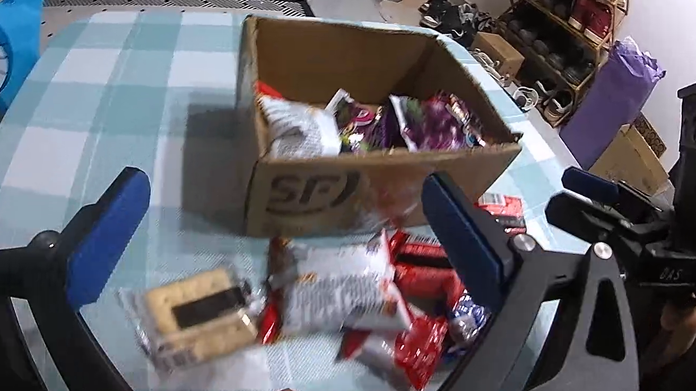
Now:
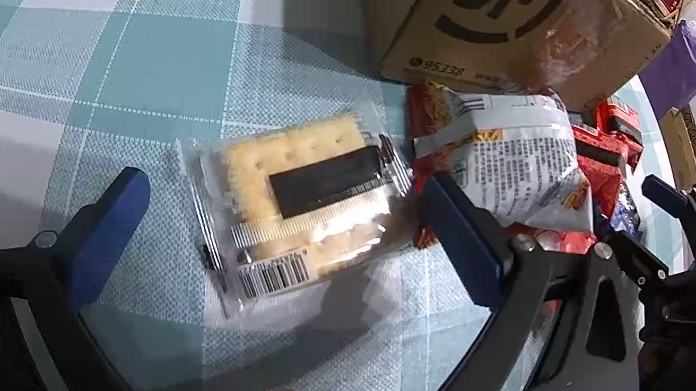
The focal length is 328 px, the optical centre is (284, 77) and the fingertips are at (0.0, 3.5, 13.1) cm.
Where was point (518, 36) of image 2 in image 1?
[333, 206]
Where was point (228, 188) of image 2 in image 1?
[150, 314]
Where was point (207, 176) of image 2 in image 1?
[139, 307]
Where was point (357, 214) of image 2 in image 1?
[224, 326]
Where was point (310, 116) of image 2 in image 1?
[199, 268]
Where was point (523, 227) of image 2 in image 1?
[351, 330]
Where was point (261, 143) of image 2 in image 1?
[166, 288]
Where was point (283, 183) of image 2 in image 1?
[179, 311]
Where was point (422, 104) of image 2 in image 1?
[277, 252]
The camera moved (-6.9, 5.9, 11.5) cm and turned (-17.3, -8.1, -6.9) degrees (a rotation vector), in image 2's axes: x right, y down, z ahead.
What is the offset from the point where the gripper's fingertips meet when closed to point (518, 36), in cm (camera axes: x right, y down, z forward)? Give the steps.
Same point in image 1: (333, 206)
Lens distortion: too large to triangulate
Estimated depth: about 15.9 cm
Right of the camera: about 14.0 cm
Down from the camera: about -2.5 cm
Offset = (right, down, depth) - fingertips = (14.0, -2.5, 15.9) - (0.0, 3.5, 13.1) = (14.0, -6.0, 2.8) cm
Between the fingers? no
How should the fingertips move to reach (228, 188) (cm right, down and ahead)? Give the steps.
Same point in image 1: (150, 314)
Lens distortion: too large to triangulate
Estimated depth: about 14.4 cm
Right of the camera: about -2.6 cm
Down from the camera: about 5.1 cm
Offset = (right, down, depth) - fingertips = (-2.6, 5.1, 14.4) - (0.0, 3.5, 13.1) = (-2.6, 1.6, 1.3) cm
Between the fingers? no
